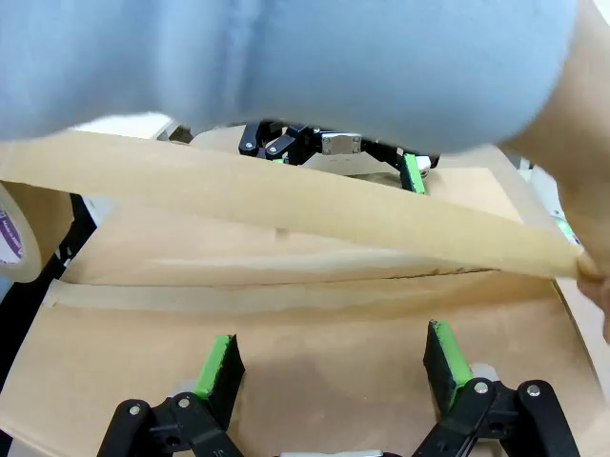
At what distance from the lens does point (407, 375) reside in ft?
0.51

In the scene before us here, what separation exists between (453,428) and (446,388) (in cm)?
3.3

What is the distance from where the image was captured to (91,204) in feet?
4.80

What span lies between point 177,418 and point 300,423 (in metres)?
0.07

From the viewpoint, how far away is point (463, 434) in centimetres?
8.0

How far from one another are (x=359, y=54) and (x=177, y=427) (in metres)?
0.12

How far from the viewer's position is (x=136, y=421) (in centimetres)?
8.8

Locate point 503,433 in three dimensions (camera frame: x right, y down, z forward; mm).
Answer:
(66, 66, 87)

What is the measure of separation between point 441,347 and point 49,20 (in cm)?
17.4

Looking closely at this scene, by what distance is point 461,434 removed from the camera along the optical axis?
0.08 metres

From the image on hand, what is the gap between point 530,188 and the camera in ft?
1.35

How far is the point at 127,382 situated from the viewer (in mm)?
162

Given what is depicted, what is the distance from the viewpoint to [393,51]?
7.1 centimetres

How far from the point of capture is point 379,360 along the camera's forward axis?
16.4 cm

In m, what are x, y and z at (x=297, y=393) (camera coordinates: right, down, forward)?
(-0.003, 0.076, 0.153)

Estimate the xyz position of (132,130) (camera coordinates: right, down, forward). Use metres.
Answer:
(-0.491, -0.292, 0.869)

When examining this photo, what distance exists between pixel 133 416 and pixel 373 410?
101mm
